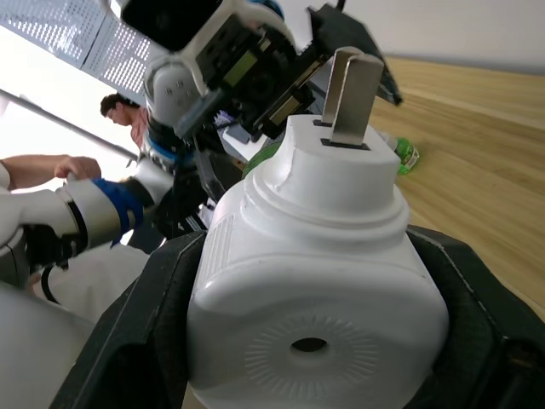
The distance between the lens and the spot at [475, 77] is 0.440 m.
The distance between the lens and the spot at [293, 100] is 0.181 m.
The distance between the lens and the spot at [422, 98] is 0.507 m.
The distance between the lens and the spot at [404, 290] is 0.063 m.
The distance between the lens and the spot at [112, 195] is 0.323 m.
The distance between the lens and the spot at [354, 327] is 0.068 m.
